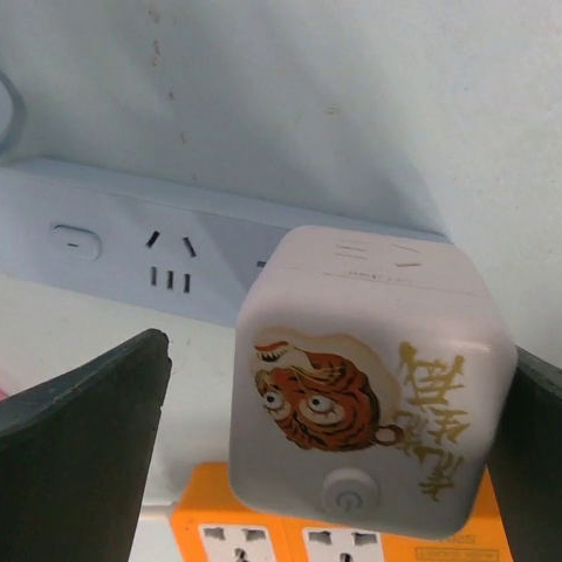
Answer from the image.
- the white cube adapter at pixel <377, 351> side-to-side offset relative to the gripper: 0.5 in to the right
- forward reach from the gripper tips to the white power strip at pixel <157, 245>: 1.6 in
- end effector lateral offset to the white power strip at pixel <157, 245>: 2.2 in to the left
- the white cube adapter at pixel <377, 351> observed depth: 3.8 in
